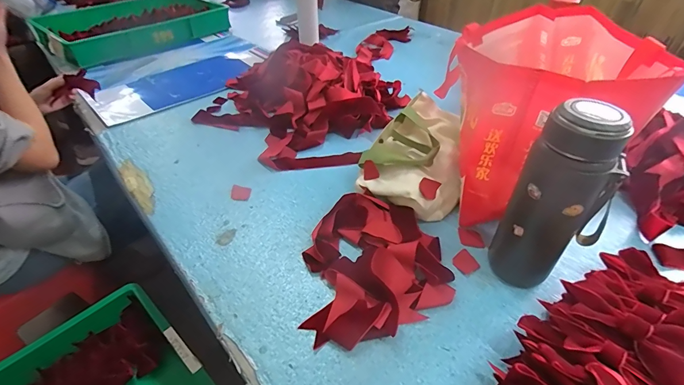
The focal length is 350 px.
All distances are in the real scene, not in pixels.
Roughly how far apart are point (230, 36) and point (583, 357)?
53.04 inches

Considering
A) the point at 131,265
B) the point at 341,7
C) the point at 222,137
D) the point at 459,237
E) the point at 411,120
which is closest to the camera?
the point at 459,237

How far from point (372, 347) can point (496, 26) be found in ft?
1.92

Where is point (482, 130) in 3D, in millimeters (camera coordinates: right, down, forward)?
(198, -88, 498)

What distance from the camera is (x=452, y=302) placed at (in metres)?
0.47

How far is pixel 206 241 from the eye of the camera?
552 millimetres

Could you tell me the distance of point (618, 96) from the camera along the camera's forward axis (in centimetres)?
40.6

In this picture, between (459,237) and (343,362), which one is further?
(459,237)

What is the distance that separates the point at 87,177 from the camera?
0.88m

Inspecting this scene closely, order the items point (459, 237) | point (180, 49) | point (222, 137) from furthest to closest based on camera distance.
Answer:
point (180, 49)
point (222, 137)
point (459, 237)

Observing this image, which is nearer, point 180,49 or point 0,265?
point 0,265

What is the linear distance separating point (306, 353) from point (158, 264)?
0.96m

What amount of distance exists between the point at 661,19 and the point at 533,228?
247.1cm

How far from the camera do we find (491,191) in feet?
1.70

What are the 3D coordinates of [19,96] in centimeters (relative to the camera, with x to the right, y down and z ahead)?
(-58.6, -17.4, 64.3)

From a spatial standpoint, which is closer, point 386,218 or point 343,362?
point 343,362

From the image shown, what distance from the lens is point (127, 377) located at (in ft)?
2.01

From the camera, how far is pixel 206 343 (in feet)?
3.61

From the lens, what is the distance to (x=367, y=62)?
105.3 cm

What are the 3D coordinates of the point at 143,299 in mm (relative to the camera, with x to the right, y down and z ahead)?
(-382, 206, 683)

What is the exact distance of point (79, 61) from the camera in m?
1.03

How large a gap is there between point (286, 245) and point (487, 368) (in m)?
0.32

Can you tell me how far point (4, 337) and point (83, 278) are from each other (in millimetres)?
174
